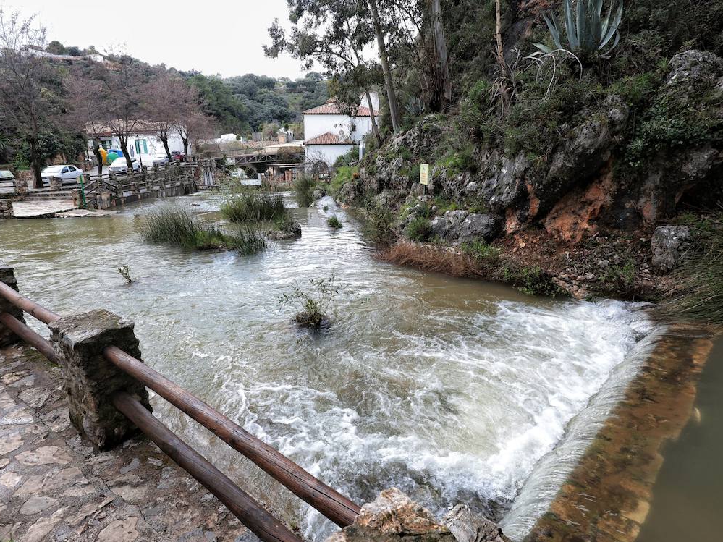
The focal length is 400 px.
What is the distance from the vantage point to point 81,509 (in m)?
2.10

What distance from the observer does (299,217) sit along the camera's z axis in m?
15.7

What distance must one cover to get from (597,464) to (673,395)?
1.27 m

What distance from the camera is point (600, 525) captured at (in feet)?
7.39

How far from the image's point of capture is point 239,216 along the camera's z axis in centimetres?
1202

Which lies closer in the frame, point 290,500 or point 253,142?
point 290,500

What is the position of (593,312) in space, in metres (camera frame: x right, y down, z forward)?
(3.41, 0.62, 6.05)

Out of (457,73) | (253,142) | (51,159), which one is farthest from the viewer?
(253,142)

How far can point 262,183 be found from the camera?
18.8 meters

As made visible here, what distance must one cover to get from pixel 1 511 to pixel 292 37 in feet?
56.1

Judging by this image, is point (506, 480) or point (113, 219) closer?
point (506, 480)

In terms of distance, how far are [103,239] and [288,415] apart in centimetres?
1043

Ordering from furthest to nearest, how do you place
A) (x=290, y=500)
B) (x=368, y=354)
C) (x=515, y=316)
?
(x=515, y=316), (x=368, y=354), (x=290, y=500)

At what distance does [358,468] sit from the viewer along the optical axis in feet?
10.5

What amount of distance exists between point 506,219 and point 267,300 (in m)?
5.18

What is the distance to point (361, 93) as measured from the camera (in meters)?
19.1

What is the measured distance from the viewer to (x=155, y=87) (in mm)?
24824

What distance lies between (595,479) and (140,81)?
30.2 meters

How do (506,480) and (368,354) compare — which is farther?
(368,354)

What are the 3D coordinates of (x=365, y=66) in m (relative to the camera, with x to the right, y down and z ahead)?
(0.09, -8.02, 15.58)

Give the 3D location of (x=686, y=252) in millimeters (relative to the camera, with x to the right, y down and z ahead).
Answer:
(4740, -279, 6088)

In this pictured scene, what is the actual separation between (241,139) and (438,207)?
43.2 m

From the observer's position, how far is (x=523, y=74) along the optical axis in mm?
9146
